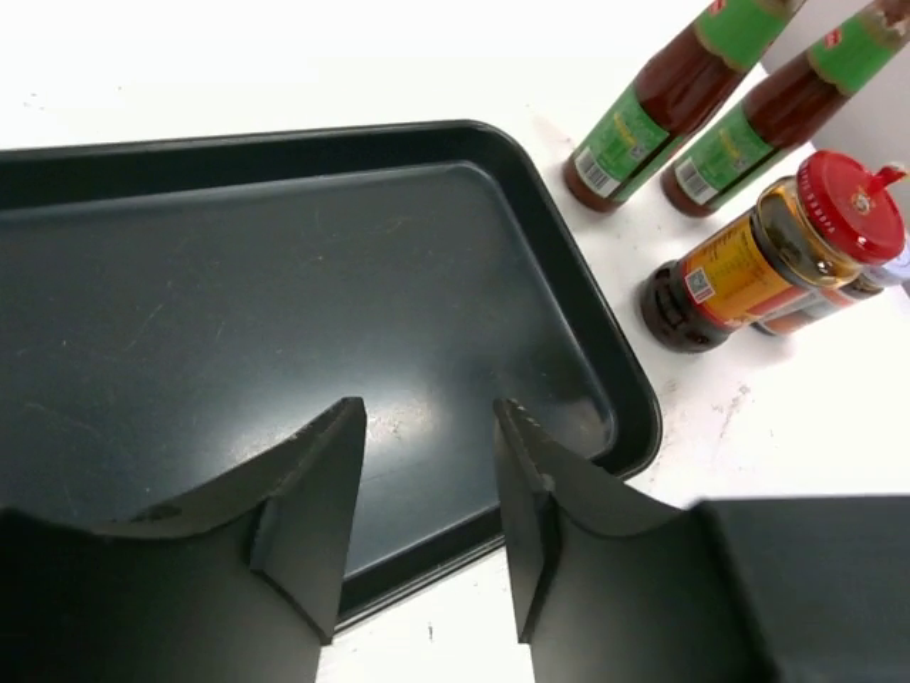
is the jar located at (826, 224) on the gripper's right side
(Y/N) Y
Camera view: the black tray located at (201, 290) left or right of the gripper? Hmm, left.
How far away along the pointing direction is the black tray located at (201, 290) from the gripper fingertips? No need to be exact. The black tray located at (201, 290): 11 cm.
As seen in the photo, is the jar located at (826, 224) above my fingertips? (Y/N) Y.
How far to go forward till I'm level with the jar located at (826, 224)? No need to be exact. Looks like 13 cm.
